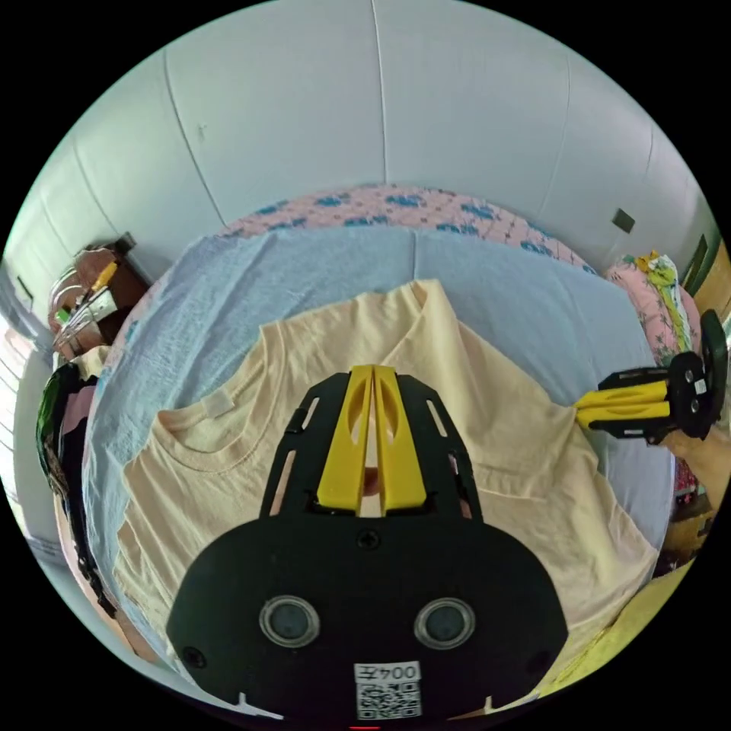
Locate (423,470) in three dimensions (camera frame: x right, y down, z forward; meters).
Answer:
(0.019, 0.034, 0.068)

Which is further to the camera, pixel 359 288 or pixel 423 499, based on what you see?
pixel 359 288

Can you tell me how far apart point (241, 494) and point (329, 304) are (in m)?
0.271

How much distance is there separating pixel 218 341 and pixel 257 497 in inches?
9.30

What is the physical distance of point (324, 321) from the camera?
0.272 metres

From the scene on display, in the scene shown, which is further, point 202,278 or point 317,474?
point 202,278

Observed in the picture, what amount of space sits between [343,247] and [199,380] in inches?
13.09

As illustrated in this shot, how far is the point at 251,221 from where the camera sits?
47.7 centimetres

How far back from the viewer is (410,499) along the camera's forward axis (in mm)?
60

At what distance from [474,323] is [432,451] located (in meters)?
0.249

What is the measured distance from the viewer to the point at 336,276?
32.4cm

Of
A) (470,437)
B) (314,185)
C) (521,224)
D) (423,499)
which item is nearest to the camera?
(423,499)

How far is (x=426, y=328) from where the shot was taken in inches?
10.09

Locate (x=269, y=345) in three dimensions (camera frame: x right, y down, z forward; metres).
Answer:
(-0.127, -0.035, 0.257)

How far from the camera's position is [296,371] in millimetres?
244

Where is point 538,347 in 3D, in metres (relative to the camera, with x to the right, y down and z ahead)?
(0.241, -0.035, 0.247)

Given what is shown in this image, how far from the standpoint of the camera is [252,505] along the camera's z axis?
0.185m

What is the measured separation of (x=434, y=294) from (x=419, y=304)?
0.091ft

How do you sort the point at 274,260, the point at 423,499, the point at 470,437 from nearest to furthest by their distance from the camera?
the point at 423,499 < the point at 470,437 < the point at 274,260

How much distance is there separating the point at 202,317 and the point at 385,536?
434 mm

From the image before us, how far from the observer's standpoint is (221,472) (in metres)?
0.200

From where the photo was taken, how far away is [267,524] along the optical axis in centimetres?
4.7

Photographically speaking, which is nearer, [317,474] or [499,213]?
[317,474]
